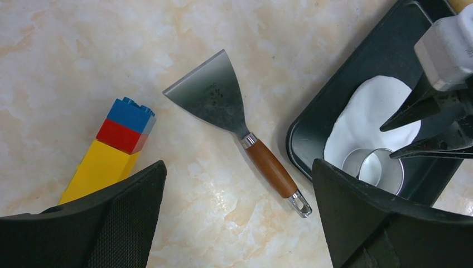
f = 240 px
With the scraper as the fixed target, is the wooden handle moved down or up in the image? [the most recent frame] up
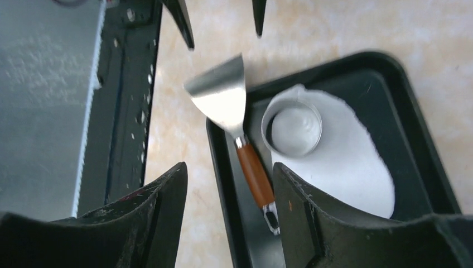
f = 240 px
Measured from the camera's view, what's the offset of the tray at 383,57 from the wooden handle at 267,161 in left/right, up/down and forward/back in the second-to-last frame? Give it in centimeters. right: 18 centimeters; up: 15 centimeters; forward: 7 centimeters
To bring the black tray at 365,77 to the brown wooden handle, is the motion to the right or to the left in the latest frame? left
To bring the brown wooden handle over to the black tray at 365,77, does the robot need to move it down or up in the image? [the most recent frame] up
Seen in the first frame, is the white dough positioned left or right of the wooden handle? right
